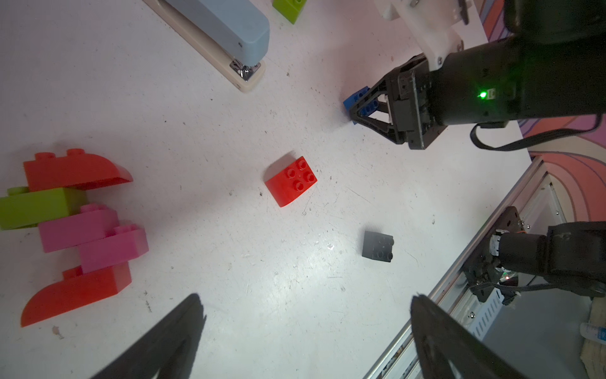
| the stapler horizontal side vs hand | left |
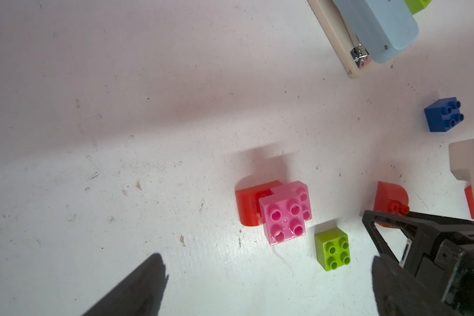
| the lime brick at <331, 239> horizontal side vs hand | right |
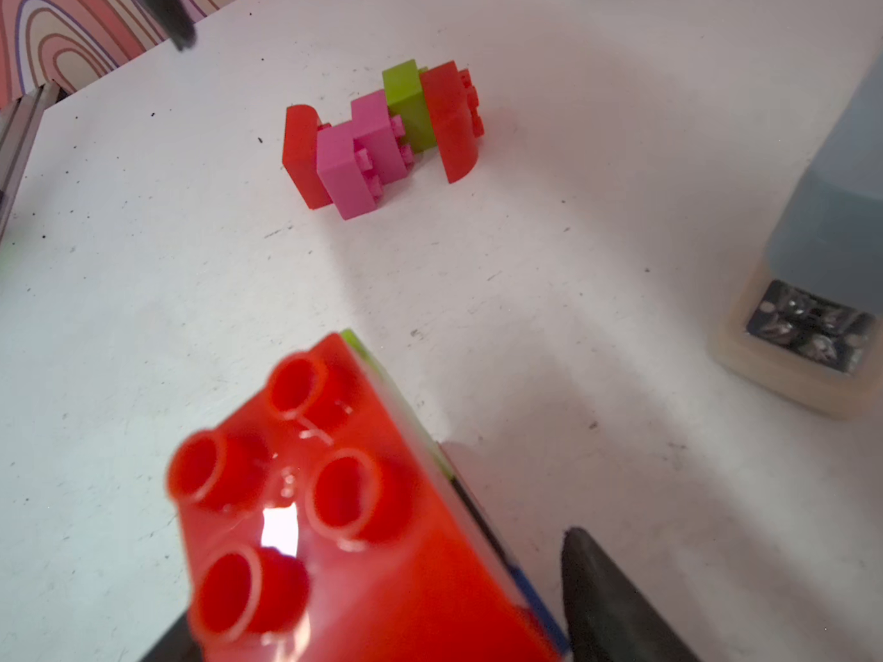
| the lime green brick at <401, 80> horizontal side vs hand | left |
